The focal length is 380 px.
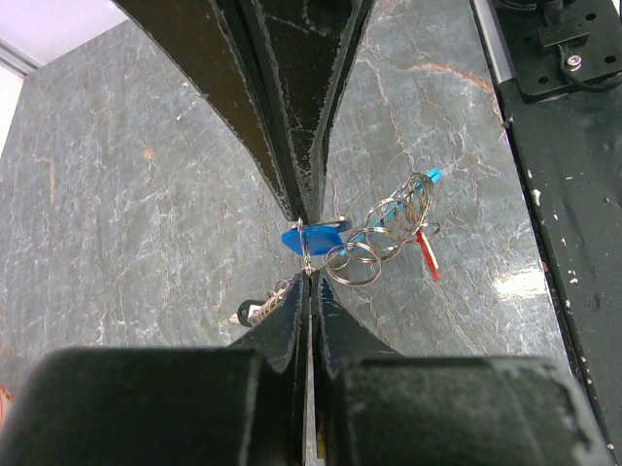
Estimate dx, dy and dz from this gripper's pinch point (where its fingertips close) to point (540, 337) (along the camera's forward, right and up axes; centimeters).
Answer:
(7.9, 13.7, -4.4)

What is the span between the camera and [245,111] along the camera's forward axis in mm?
85

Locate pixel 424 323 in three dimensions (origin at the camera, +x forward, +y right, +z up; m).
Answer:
(0.259, 0.073, -0.061)

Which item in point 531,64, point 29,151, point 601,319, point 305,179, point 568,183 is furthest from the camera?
point 29,151

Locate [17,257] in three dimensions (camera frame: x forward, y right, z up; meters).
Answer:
(0.492, -0.391, -0.031)

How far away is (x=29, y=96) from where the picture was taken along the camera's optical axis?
628mm

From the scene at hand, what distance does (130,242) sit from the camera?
1.339 feet

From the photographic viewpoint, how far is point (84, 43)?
653 mm

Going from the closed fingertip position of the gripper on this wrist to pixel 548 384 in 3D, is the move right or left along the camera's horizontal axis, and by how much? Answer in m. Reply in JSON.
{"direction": "right", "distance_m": 0.021}

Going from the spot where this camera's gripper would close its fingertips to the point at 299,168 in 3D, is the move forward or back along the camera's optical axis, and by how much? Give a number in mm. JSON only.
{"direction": "back", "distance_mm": 46}

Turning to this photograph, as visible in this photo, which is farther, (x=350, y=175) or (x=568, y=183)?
(x=350, y=175)

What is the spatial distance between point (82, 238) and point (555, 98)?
1.612 feet

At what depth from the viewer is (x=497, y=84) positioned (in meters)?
0.292

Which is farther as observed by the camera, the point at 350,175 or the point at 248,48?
the point at 350,175

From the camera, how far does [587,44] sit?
0.262 metres

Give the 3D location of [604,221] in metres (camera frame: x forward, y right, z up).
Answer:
(0.232, 0.178, 0.008)

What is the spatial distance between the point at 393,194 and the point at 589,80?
0.496 feet

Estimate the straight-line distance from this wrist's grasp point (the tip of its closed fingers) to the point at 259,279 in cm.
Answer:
18.3

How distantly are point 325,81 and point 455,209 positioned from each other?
22.1cm

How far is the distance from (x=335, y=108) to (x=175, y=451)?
0.246 feet

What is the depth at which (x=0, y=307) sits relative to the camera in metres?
0.472

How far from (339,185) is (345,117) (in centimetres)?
6.7

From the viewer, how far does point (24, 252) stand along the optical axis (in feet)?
1.601

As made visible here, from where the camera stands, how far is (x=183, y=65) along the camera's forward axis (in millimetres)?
75

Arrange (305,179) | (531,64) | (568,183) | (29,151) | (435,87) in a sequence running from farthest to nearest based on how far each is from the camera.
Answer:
(29,151)
(435,87)
(531,64)
(568,183)
(305,179)

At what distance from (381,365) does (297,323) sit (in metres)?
0.064

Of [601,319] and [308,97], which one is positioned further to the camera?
[601,319]
